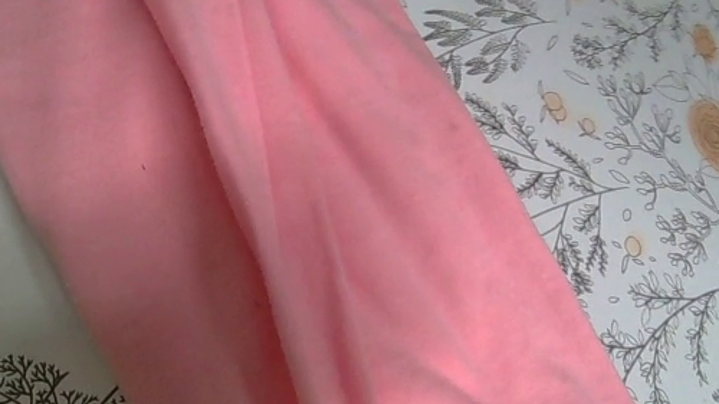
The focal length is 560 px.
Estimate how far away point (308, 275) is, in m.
0.160
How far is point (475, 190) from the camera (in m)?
0.190
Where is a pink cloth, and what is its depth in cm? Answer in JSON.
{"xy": [324, 298], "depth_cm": 16.1}
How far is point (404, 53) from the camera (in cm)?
19.5
